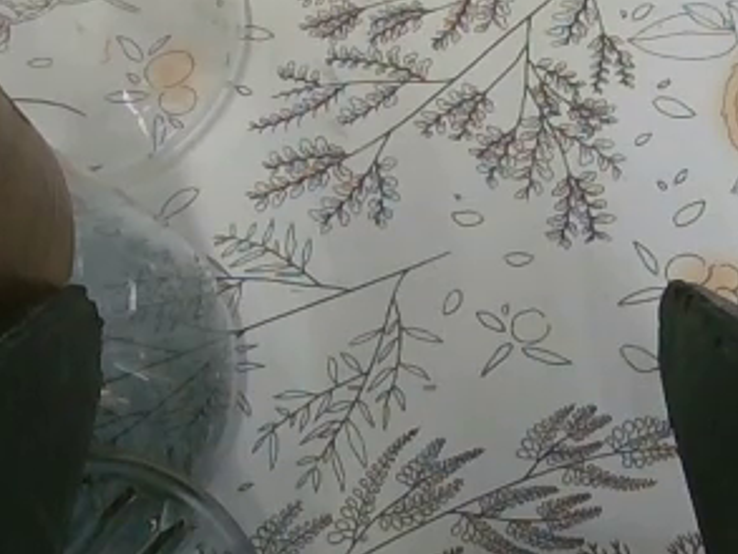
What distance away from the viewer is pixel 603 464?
0.204 m

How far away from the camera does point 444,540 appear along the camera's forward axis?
20.2 centimetres

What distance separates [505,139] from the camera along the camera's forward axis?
0.234 meters

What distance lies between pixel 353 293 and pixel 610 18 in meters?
0.096

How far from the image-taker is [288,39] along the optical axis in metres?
0.252

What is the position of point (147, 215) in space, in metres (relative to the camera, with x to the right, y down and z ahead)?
(-0.053, -0.015, 0.237)

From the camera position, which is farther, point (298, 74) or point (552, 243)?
point (298, 74)

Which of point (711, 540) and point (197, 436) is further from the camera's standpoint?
point (197, 436)

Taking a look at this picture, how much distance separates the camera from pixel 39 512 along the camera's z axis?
0.419 ft

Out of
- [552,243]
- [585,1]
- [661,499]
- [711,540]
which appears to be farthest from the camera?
[585,1]

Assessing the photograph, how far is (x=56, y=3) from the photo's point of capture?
26.5 centimetres

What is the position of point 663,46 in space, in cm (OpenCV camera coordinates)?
(7.3, -5.7, 23.8)

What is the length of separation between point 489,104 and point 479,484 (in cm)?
9.0

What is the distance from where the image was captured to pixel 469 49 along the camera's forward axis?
244 millimetres

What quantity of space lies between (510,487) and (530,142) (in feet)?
0.264

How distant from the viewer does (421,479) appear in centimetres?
20.7

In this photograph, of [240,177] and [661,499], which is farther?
[240,177]

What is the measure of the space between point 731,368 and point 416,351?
102 millimetres

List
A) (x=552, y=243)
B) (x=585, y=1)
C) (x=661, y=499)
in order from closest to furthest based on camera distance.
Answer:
(x=661, y=499), (x=552, y=243), (x=585, y=1)

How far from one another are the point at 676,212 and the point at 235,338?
0.103m

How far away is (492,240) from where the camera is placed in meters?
0.225

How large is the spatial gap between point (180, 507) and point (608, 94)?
0.137 metres

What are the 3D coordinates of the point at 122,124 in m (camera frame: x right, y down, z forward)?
(-0.062, -0.039, 0.248)
